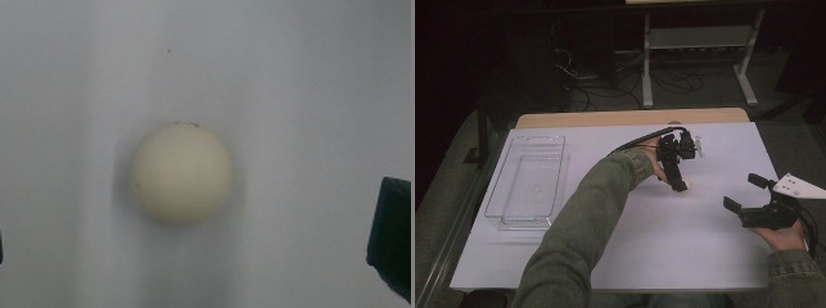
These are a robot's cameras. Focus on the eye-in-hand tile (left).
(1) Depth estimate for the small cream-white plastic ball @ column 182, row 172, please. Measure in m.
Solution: around 0.133 metres
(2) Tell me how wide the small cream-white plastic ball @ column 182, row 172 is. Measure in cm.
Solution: around 4.0 centimetres
